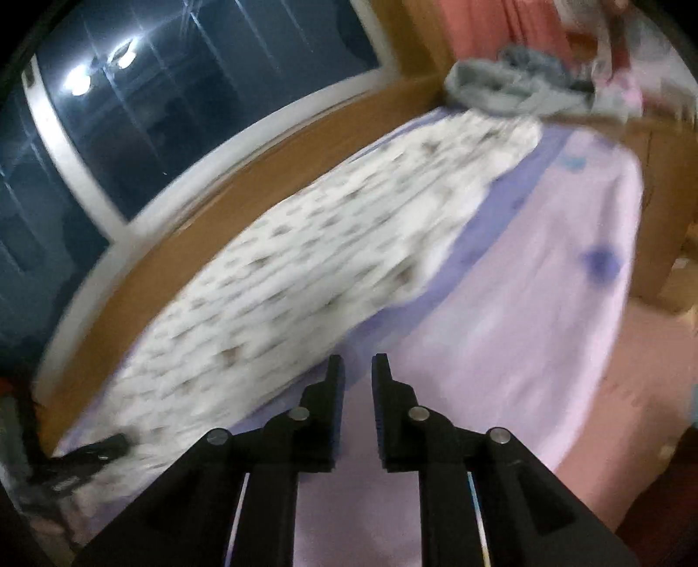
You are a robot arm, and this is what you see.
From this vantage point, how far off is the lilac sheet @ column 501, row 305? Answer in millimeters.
156 millimeters from the camera.
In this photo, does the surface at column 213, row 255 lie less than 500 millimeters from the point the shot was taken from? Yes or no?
Yes.
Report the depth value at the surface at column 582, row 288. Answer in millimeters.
Approximately 145 millimeters.
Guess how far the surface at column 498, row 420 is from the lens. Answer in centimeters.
Roughly 12 centimeters from the viewpoint.
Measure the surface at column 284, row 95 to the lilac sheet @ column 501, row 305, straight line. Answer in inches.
About 19 inches apart.
